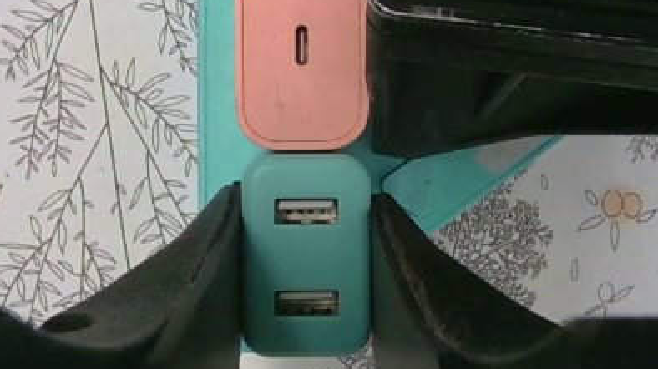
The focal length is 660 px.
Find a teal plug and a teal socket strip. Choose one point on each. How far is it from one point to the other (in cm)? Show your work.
Teal plug: pixel (304, 199), depth ≈ 12.9 cm
Teal socket strip: pixel (435, 189), depth ≈ 17.7 cm
Offset across the image ≈ 3.4 cm
Depth offset = 17.7 - 12.9 = 4.8 cm
Distance = √(offset across the image² + depth offset²) = √(3.4² + 4.8²) = 5.9 cm
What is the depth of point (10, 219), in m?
0.190
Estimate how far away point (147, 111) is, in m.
0.200
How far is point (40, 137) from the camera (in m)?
0.192
